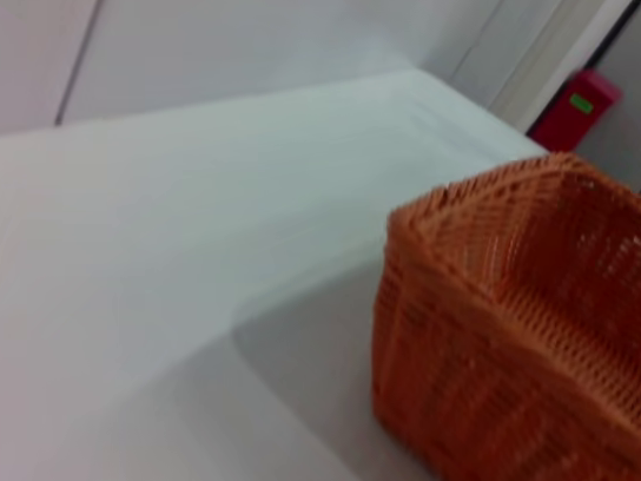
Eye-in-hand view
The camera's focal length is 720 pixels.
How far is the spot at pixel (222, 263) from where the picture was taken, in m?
Roughly 0.395 m.
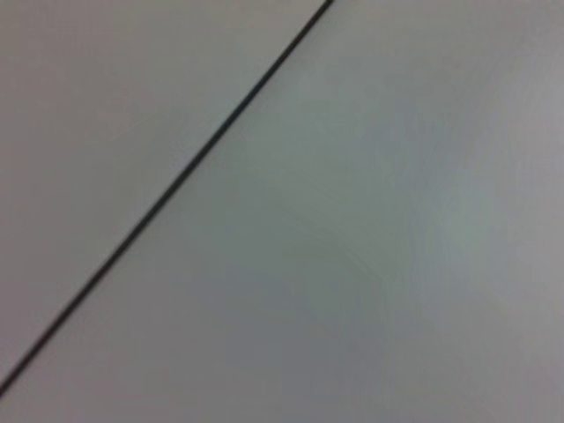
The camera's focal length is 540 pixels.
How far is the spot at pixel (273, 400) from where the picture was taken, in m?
Roughly 0.274 m.
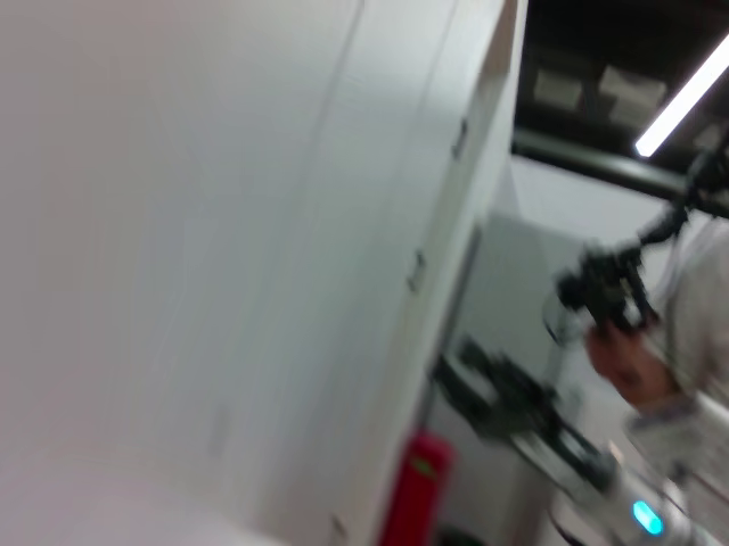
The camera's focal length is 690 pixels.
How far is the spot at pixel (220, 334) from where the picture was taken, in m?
Roughly 0.577 m.
